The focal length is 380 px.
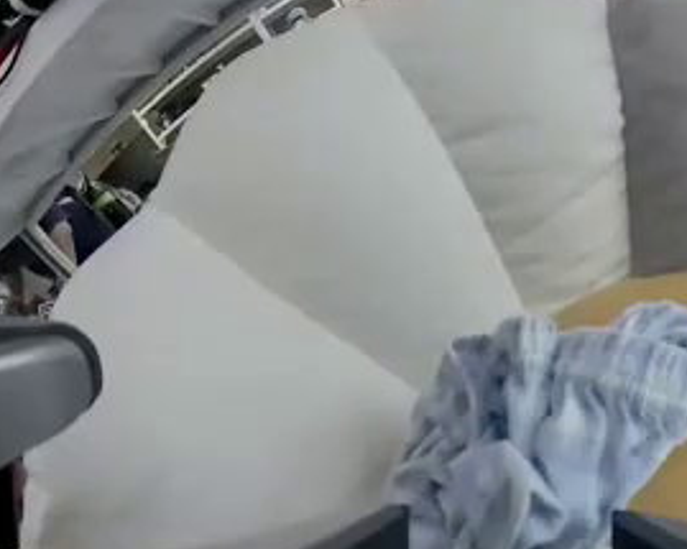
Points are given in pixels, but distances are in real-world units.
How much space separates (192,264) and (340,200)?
0.416 ft

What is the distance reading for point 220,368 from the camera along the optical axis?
0.28 meters

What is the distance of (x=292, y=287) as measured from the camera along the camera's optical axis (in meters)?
0.32

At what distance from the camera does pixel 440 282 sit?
31.6cm

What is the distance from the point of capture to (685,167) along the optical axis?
0.787 ft

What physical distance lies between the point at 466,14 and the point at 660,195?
24.8 centimetres

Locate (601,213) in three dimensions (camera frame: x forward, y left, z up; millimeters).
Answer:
(295, -224, 63)

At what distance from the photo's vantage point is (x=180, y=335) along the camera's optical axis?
0.976ft

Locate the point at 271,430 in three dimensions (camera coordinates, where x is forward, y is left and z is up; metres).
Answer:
(0.259, 0.052, -0.101)

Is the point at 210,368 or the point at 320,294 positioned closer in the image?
the point at 210,368

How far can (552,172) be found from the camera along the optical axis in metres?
0.30

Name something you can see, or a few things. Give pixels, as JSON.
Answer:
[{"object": "cloth", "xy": [542, 476]}]

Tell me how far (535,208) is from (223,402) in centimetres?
28.6

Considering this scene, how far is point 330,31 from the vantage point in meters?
0.35

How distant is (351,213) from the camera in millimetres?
321

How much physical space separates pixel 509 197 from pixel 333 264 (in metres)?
0.16

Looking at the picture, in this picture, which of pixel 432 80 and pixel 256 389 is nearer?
pixel 256 389

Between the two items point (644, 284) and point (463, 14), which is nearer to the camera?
point (644, 284)
